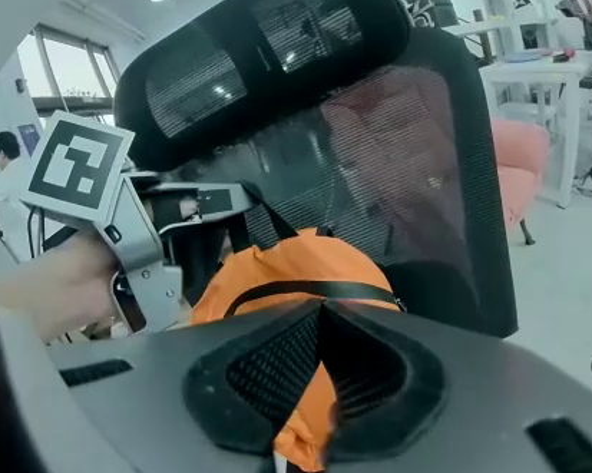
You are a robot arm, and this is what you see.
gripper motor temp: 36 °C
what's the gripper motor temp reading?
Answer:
36 °C
ok so the point at (195,211) and the point at (232,221), which one is further away from the camera in this shot
Answer:
The point at (232,221)
The pink chair near (519,165) from the point at (340,201), distance?
Answer:
31.3 in
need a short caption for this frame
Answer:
Orange bag on a black office chair
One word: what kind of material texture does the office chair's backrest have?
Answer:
Mesh
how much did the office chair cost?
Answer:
The photo can't tell me what the chair cost.
i need the depth for the pink chair near (519,165)
Answer:
20.1 in
